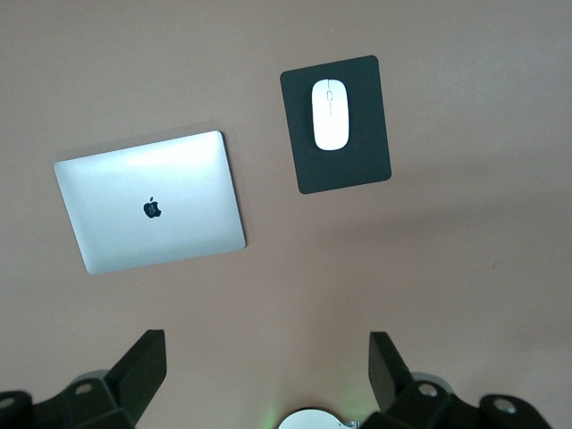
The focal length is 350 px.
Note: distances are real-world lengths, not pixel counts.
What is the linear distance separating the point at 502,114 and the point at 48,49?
0.77 metres

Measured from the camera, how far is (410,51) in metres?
0.57

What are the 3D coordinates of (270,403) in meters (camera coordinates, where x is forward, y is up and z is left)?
(0.714, -0.384, 0.038)

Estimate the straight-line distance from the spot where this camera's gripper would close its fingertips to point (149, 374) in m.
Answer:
0.05

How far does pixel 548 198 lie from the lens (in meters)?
0.61

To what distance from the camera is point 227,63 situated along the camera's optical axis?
0.57 metres

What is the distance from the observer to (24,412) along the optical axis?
9.6 centimetres

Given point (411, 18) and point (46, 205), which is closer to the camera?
point (411, 18)

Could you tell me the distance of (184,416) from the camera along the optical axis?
0.72 m

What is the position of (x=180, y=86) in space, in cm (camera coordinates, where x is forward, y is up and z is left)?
(58.1, 22.3, 18.2)

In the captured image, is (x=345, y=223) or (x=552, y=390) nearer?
(x=345, y=223)

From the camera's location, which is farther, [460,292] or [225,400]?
[225,400]

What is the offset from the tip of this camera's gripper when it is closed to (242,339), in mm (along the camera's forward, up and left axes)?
(518, -176, 81)

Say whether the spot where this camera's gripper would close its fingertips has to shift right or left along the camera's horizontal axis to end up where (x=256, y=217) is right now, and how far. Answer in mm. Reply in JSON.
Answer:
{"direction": "left", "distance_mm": 49}

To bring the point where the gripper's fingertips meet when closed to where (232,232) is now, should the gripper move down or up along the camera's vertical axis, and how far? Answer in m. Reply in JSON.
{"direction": "up", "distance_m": 0.036}

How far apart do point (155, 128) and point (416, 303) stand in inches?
22.72

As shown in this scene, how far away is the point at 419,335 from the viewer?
2.219 feet

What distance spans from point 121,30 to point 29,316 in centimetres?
56.5

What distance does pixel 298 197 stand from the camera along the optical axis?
2.034 feet

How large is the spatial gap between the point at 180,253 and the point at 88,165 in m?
0.22

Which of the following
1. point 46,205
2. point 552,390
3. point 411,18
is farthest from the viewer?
point 552,390

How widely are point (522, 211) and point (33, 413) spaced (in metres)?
0.72

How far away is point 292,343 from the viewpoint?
683 mm

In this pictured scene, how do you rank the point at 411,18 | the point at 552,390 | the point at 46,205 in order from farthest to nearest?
1. the point at 552,390
2. the point at 46,205
3. the point at 411,18

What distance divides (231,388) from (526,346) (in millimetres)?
598

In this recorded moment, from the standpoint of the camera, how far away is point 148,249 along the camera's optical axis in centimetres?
63.9

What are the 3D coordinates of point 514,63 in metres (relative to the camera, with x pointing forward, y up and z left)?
(0.568, 0.257, -0.373)
